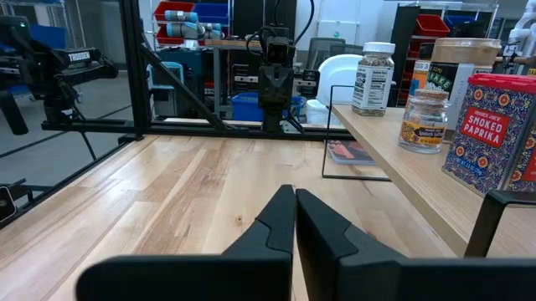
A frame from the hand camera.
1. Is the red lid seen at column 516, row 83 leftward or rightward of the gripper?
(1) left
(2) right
2
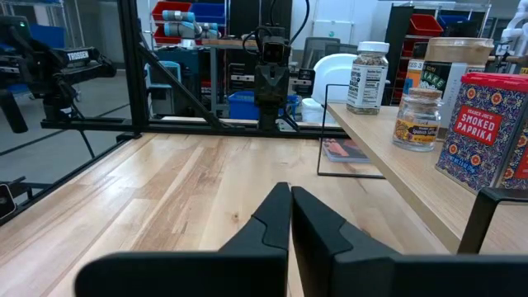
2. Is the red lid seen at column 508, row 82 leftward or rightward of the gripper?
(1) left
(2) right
2
